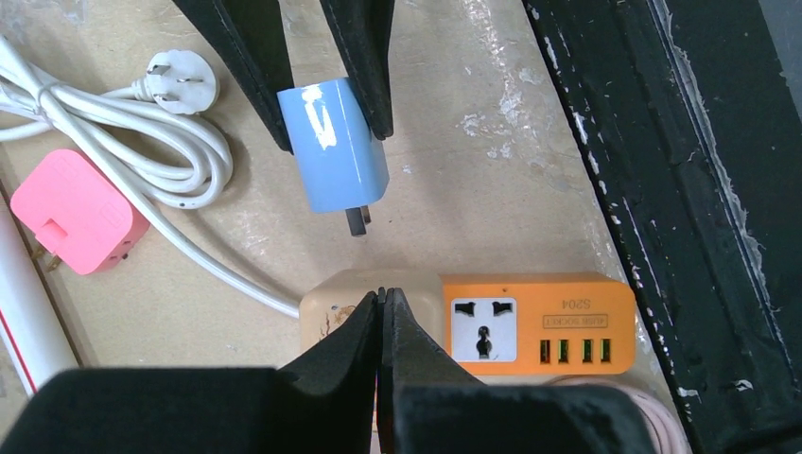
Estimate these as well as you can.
- If the camera were rotated 180 degrees about its viewing axis, would the strip appear to the left of the gripper?
= yes
- After giving the photo a quarter turn to the left, is the gripper above or below the strip?
= below
